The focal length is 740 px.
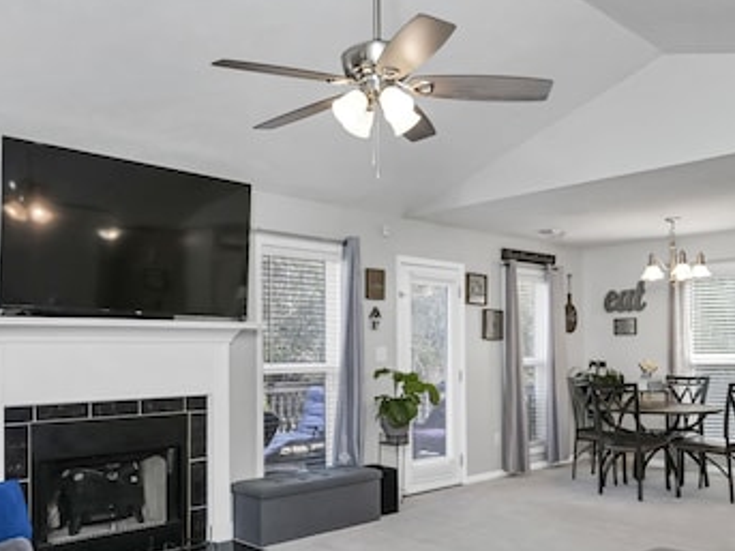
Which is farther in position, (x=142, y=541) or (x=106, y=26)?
(x=142, y=541)

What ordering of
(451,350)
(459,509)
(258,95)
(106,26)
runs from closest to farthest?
(106,26)
(258,95)
(459,509)
(451,350)

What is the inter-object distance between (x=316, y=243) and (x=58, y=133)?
2108mm

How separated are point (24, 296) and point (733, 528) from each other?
476cm

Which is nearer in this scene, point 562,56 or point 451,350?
point 562,56

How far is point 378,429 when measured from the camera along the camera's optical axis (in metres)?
6.00

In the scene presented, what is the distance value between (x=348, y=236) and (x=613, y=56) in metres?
2.24

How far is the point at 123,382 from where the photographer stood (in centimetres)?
426

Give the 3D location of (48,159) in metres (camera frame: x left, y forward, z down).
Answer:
(1.69, 3.91, -0.60)

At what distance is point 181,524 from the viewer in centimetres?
450

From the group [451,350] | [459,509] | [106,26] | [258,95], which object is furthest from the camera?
[451,350]

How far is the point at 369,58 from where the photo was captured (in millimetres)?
2457

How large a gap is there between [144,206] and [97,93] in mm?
714

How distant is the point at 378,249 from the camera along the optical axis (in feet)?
20.3

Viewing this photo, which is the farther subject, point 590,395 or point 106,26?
point 590,395

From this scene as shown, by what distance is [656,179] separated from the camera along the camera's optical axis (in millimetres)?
5195

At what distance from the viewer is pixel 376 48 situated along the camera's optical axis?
2.43m

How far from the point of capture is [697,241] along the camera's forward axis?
25.5ft

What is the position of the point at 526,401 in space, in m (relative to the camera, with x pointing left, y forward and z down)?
(-1.60, 7.51, 1.29)

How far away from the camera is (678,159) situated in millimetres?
4803

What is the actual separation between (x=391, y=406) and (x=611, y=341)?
12.0ft

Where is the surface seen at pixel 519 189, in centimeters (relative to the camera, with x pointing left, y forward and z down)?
(-112, 565, -62)

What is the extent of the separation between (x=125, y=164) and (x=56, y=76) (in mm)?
688
